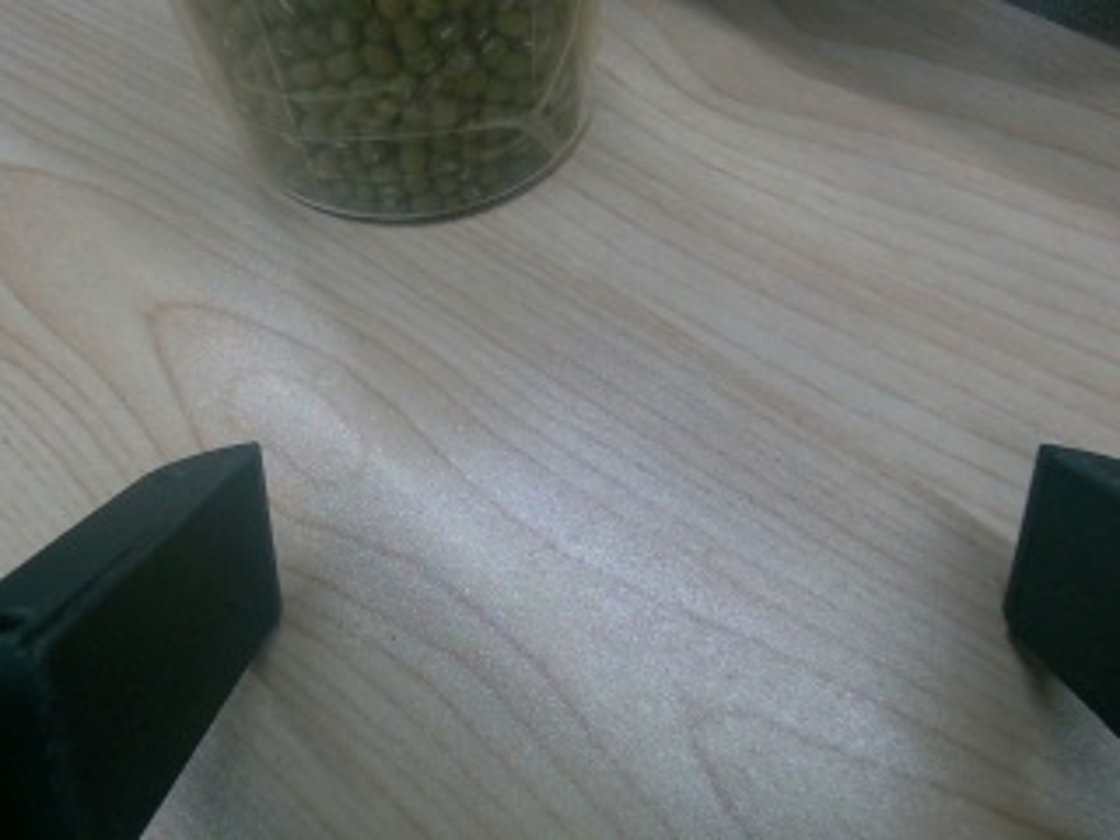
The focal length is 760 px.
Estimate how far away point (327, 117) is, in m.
0.11
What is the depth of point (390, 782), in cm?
9.2
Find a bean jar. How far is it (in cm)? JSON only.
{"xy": [393, 96], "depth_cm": 11.1}
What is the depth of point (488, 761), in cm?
9.3
